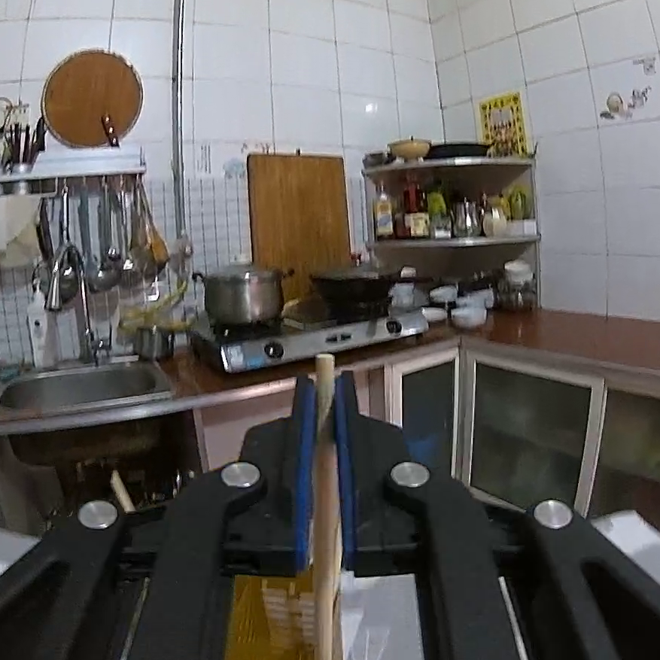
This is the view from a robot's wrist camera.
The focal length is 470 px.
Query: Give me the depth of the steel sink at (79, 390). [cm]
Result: The steel sink at (79, 390) sits about 111cm away.
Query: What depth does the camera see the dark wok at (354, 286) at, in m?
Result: 1.52m.
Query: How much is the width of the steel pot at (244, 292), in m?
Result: 0.24m
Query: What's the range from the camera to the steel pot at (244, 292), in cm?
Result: Estimated at 134cm.
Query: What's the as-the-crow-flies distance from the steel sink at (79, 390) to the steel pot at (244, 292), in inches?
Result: Around 22in.
